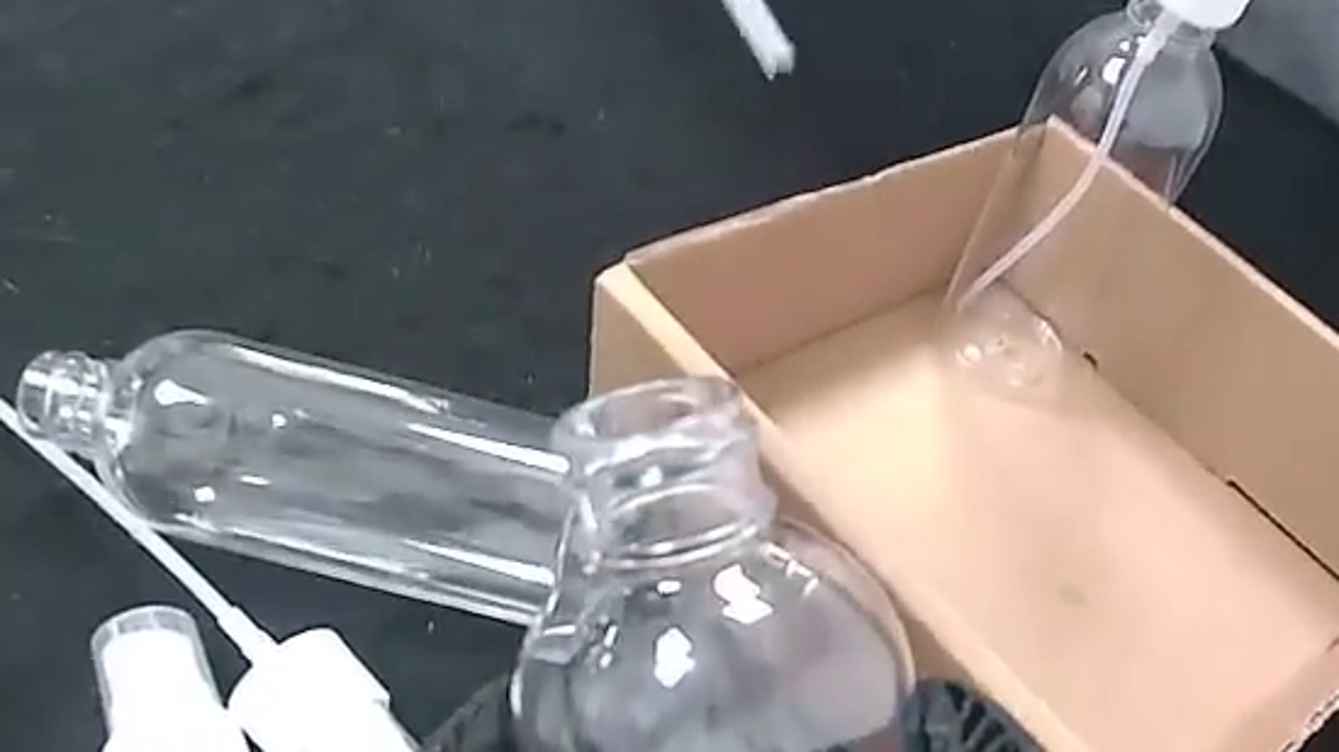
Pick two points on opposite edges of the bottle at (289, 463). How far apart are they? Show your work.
True span ≈ 4.1 cm
Opposite edges: (266, 557), (317, 359)
Span in pixels = √((317 − 266)² + (557 − 359)²) = 204 px
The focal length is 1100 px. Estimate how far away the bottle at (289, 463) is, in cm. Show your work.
Distance = focal length × true span ÷ span in pixels = 1100 × 4.1 ÷ 204 = 22.1 cm
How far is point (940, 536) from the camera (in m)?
0.277
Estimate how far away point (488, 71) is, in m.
0.367
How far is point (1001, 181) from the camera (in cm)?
28.8
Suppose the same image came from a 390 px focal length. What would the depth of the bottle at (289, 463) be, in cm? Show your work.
Distance = focal length × true span ÷ span in pixels = 390 × 4.1 ÷ 204 = 7.8 cm
